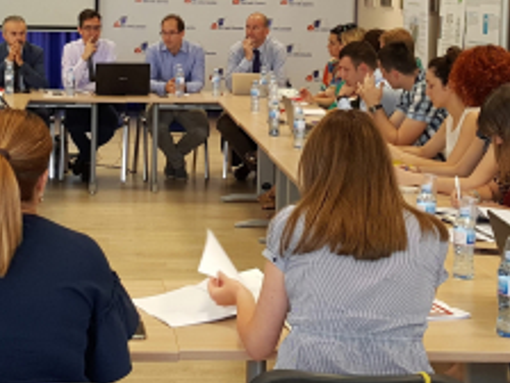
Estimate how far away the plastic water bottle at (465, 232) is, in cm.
326.2
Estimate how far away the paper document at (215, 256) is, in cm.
293.4
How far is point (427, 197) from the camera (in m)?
3.824
